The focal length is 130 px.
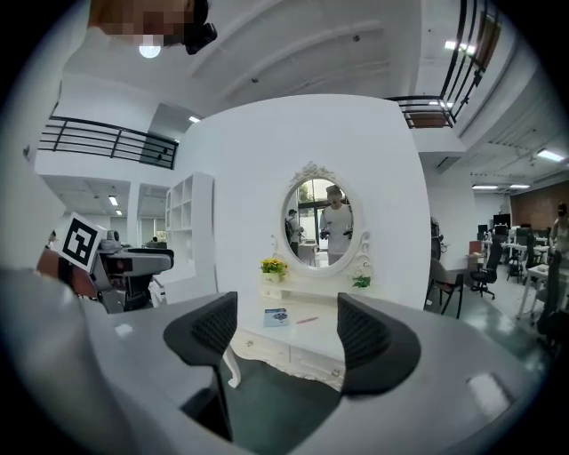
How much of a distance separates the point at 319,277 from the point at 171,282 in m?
1.353

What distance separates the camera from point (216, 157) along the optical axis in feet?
4.858

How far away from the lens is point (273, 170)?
99.0 centimetres

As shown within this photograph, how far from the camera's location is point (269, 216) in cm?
99.7

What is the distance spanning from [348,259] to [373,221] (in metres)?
0.252

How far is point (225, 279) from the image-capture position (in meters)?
1.338

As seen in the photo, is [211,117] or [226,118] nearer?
[226,118]

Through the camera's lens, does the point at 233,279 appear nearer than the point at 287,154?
No

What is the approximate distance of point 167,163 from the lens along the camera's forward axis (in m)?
2.675

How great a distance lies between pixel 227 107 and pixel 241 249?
4.876 meters

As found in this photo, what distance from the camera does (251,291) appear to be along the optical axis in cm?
111.0

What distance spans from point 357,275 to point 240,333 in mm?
672

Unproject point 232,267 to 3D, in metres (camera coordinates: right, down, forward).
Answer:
(-0.523, 0.417, 1.260)

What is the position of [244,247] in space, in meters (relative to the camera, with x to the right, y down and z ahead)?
(-0.361, 0.188, 1.154)

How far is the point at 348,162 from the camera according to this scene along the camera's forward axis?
72.3 centimetres

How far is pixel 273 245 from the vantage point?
3.134 feet

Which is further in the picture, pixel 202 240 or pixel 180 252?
pixel 180 252

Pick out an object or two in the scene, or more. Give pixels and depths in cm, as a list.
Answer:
- table (299, 333): 47.0 cm
